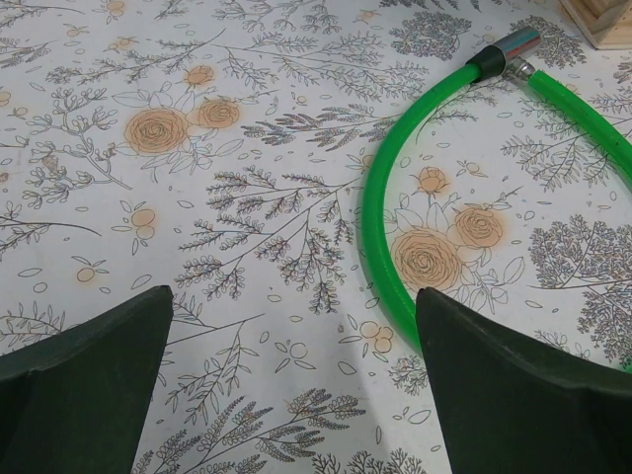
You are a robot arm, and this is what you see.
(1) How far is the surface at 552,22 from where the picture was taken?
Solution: 0.353 m, roughly.
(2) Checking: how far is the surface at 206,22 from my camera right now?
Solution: The depth is 0.322 m.
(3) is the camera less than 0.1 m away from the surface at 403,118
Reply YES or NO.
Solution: NO
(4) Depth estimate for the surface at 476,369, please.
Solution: Depth: 0.101 m.
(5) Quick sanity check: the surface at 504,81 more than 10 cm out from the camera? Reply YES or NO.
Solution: YES
